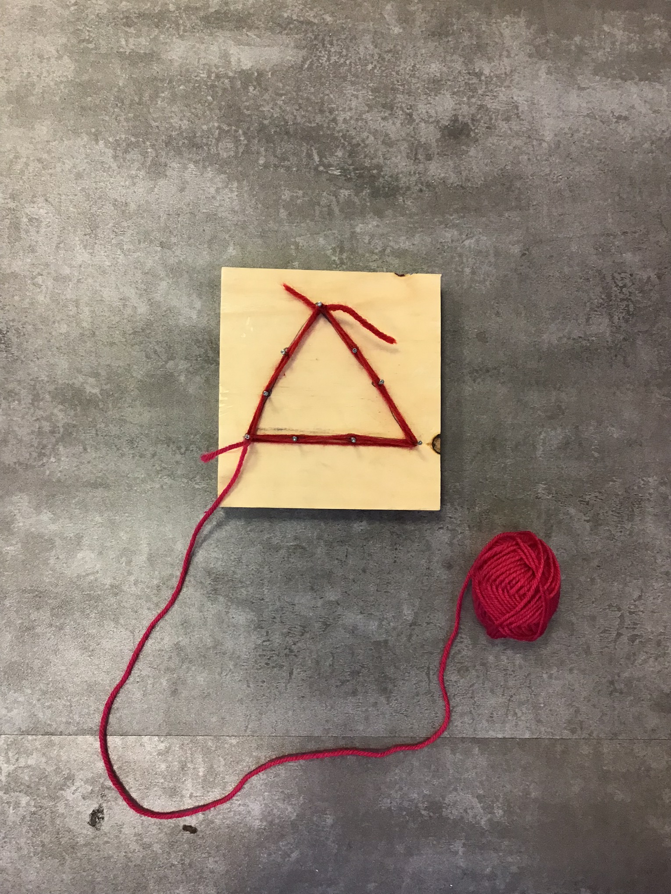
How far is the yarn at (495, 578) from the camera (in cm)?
45.7
